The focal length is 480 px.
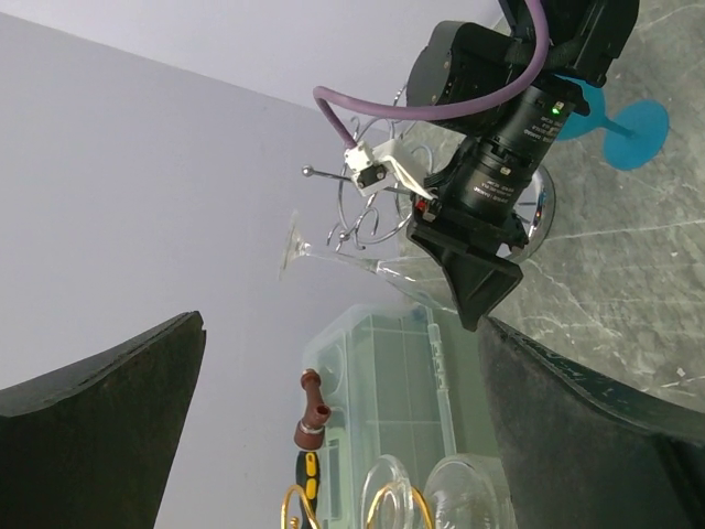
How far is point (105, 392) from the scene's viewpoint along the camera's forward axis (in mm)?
93

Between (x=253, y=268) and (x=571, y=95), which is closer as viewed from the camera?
(x=571, y=95)

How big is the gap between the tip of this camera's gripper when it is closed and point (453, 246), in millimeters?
247

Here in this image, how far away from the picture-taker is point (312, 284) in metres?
0.826

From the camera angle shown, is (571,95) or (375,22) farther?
(375,22)

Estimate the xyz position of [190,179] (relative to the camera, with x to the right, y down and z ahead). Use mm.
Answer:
(-275, -145, 808)

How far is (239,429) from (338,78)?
2.169 ft

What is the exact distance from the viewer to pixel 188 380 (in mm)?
138

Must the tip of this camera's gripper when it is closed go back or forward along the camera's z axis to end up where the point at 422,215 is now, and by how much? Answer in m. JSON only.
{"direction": "forward", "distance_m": 0.231}

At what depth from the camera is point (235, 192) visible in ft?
2.740

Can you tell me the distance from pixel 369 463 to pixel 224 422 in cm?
25.7

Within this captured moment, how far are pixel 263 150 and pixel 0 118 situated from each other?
1.333ft

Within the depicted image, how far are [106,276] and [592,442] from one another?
728mm

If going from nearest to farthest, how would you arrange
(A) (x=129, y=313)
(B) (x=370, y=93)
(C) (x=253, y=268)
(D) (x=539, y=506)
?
(D) (x=539, y=506) < (A) (x=129, y=313) < (C) (x=253, y=268) < (B) (x=370, y=93)

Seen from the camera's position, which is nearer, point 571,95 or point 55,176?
point 571,95

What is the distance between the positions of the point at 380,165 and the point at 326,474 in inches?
15.32

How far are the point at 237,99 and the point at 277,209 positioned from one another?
0.802 ft

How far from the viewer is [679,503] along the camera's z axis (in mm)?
56

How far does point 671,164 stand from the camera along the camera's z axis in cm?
46.6

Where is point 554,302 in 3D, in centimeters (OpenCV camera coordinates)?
(24.6, 4.6, 57.3)

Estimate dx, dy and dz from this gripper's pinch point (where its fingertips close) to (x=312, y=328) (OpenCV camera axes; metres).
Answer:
(-0.062, 0.089, 0.642)

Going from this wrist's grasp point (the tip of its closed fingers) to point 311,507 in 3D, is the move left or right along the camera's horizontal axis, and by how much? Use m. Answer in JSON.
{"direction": "left", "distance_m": 0.047}

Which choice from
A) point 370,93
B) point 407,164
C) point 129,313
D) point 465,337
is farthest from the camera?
point 370,93

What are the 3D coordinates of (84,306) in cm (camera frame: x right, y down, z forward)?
(-37.1, 5.9, 65.9)

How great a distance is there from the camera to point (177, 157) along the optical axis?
81.6 cm

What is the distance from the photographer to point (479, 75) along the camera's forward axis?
314 mm

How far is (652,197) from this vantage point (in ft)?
1.574
